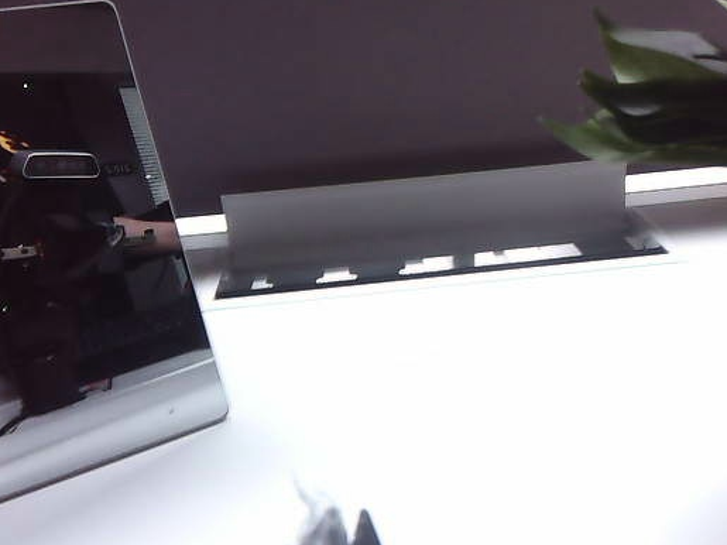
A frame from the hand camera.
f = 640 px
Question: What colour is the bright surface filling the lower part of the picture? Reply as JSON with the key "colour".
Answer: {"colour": "white"}

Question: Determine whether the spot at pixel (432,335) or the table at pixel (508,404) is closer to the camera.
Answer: The table at pixel (508,404)

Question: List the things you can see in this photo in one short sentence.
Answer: There is a dark glossy screen, a grey panel, some green leaves and a white table.

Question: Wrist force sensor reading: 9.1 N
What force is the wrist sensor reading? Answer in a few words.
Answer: 9.1 N

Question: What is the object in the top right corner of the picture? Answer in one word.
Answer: Plant

